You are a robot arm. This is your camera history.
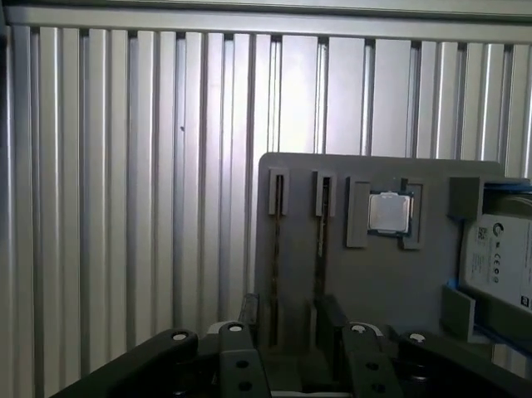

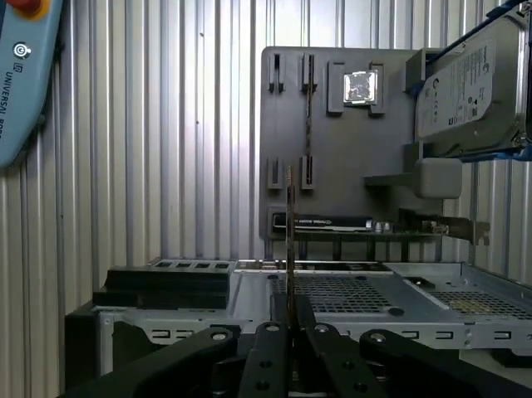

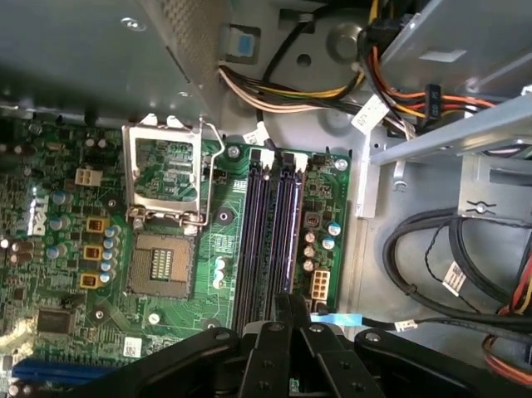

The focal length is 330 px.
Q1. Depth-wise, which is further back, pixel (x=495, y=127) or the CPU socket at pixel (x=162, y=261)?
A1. the CPU socket at pixel (x=162, y=261)

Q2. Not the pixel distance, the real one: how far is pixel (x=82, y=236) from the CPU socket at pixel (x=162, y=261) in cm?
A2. 5.5 centimetres

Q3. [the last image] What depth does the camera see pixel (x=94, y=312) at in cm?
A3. 21.7 centimetres

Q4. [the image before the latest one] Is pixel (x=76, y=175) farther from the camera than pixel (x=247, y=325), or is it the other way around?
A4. pixel (x=76, y=175)

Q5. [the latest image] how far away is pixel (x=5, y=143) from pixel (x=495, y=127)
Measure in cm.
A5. 26.4 centimetres

